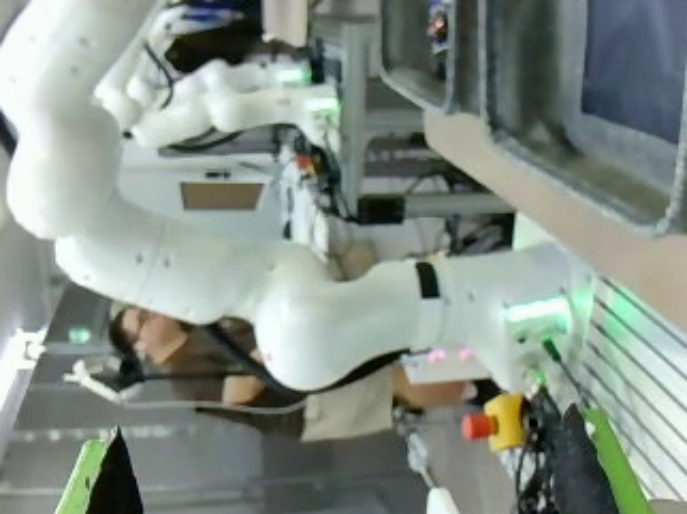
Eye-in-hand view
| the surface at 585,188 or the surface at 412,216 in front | the surface at 585,188 |
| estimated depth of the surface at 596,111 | 59 centimetres |
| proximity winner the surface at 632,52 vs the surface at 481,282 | the surface at 632,52 |
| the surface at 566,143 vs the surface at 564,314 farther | the surface at 564,314 |
